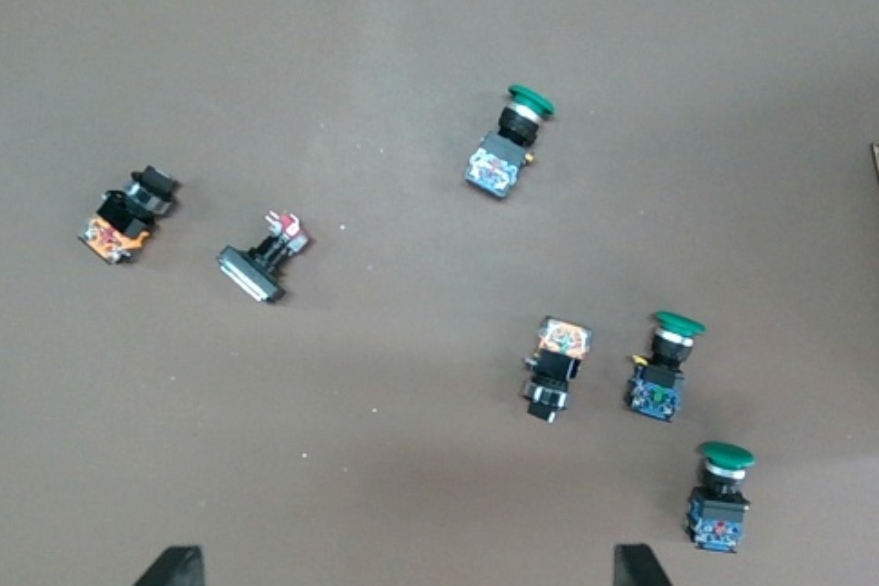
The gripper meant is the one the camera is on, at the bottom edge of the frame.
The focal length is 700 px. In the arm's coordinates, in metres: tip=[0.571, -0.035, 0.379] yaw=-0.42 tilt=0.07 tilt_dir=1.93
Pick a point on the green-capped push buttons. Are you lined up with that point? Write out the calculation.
Green-capped push buttons: at (664, 369)
Going straight down, the gripper lands at: (463, 359)
Gap right in the picture ≈ 0.151 m
Gap up in the picture ≈ -0.006 m
Picture right, in the arm's axes = (cos(yaw), sin(yaw)) = (cos(-0.42), sin(-0.42)) = (0.913, -0.408)
Picture up, in the arm's axes = (-sin(yaw), cos(yaw)) = (0.408, 0.913)
Move = gap right × picture right + gap up × picture up = 0.151 × (0.913, -0.408) + (-0.006) × (0.408, 0.913) = (0.135, -0.067) m
New position = tip + move = (0.571, -0.035) + (0.135, -0.067) = (0.706, -0.102) m
Length of the move = √(0.135² + (-0.067)²) = 0.151 m
Lined up (within 0.02 m)? 0.151 ≥ 0.02, so no
